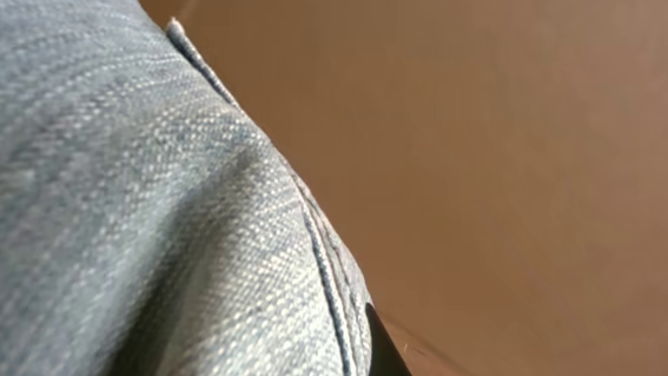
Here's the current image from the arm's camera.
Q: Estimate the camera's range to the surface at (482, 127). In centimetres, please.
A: 41.5 cm.
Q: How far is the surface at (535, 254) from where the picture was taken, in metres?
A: 0.532 m.
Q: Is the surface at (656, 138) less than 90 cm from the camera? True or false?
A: True.
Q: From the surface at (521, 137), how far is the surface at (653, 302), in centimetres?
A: 38.1 cm.
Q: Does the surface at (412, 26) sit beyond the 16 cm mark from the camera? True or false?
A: True.
